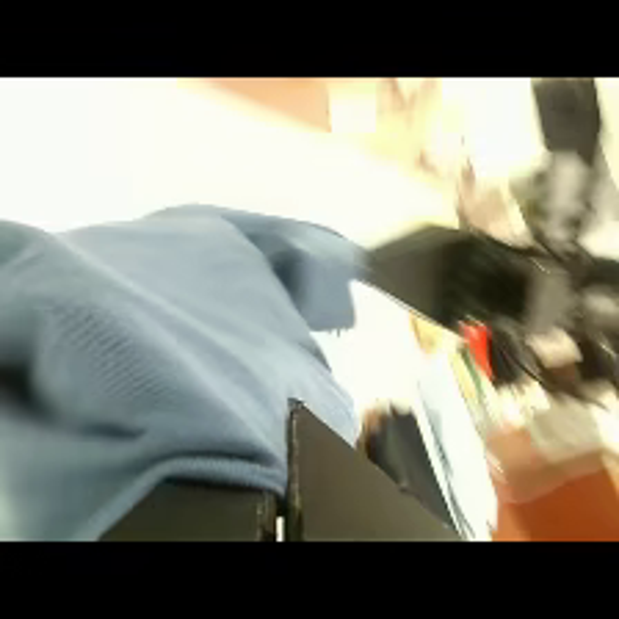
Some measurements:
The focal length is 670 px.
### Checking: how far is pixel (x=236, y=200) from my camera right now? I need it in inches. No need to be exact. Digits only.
38

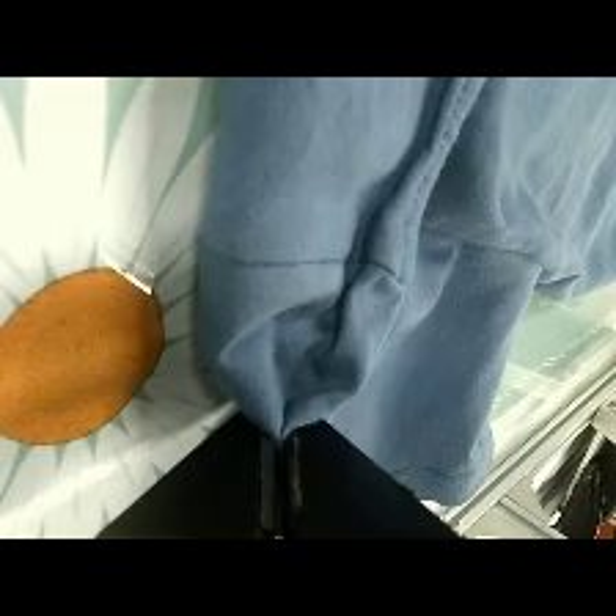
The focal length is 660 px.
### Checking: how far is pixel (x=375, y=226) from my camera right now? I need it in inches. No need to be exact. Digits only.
6

